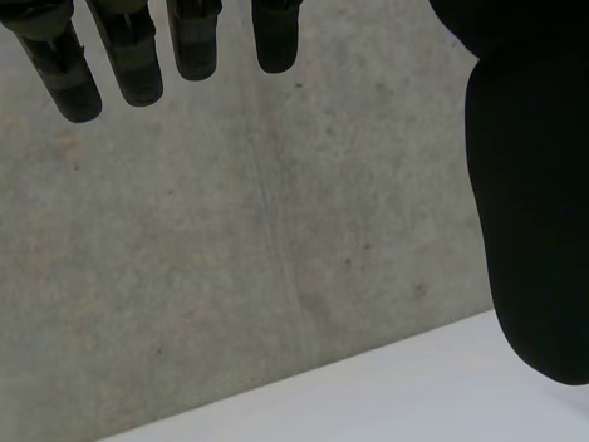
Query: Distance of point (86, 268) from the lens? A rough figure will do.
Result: 66 cm.
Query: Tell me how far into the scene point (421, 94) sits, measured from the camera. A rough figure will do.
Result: 78 cm.
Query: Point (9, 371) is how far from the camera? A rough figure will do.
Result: 64 cm.
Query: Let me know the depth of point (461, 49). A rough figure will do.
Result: 79 cm.
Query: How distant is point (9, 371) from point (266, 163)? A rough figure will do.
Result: 45 cm.
